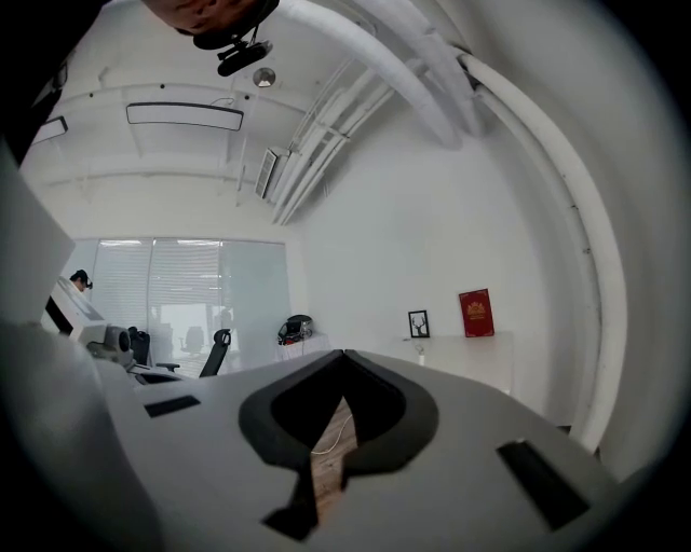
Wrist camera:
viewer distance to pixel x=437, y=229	1.0 m
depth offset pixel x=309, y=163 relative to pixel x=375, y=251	0.3 m
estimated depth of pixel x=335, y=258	2.0 m
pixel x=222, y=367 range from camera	1.8 m
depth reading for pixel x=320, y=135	1.4 m
